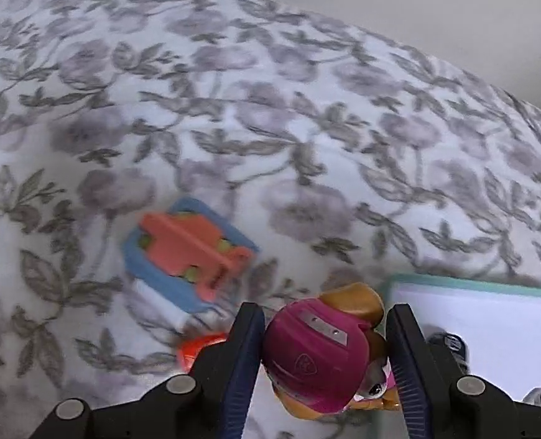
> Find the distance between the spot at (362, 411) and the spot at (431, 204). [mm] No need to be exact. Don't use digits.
One hundred ninety-three millimetres.
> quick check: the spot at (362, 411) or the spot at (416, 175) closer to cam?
The spot at (362, 411).
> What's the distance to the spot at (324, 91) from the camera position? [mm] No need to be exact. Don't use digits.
Three hundred seventy-six millimetres.
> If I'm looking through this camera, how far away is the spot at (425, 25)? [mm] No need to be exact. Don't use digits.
Four hundred twenty-nine millimetres.
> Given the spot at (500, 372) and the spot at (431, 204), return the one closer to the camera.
The spot at (500, 372).
